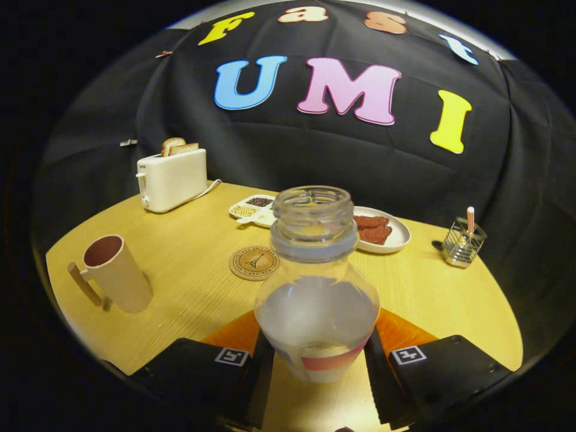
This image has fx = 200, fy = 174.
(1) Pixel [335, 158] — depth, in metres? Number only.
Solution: 0.639
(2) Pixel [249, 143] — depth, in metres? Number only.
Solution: 0.701
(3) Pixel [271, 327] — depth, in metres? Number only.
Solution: 0.082
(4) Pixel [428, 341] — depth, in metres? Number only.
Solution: 0.061
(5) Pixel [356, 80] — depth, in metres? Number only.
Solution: 0.497
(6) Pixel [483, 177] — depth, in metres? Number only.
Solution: 0.480
